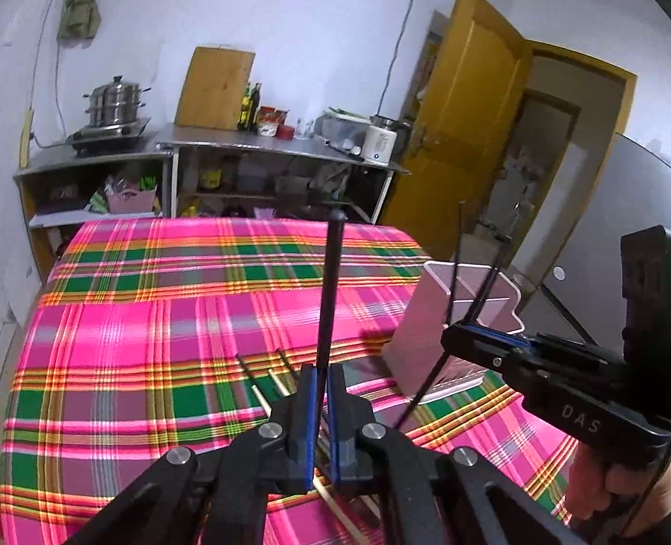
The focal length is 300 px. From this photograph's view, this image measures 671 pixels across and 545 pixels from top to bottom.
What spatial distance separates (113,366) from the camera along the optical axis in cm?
24.1

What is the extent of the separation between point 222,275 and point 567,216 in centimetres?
306.0

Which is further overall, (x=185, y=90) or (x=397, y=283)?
(x=185, y=90)

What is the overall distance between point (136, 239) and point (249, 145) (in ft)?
2.652

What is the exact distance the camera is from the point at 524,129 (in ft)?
9.393

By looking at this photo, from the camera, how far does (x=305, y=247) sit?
555 mm

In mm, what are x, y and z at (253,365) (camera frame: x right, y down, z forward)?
(-91, 103, 310)

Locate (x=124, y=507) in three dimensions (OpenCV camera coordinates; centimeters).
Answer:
(-4.8, 5.2, 3.7)

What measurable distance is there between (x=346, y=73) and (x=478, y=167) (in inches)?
41.84

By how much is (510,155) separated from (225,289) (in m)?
3.888

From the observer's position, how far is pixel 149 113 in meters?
1.136

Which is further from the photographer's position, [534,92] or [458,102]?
[534,92]

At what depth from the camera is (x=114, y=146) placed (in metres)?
0.837

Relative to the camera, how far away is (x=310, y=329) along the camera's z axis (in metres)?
0.379

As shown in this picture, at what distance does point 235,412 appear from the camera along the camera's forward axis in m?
0.256

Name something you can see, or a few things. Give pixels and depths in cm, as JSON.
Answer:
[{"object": "plaid tablecloth", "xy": [173, 306], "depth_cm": 34.0}]

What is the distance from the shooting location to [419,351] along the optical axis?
0.322m

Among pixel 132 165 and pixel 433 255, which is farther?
pixel 433 255
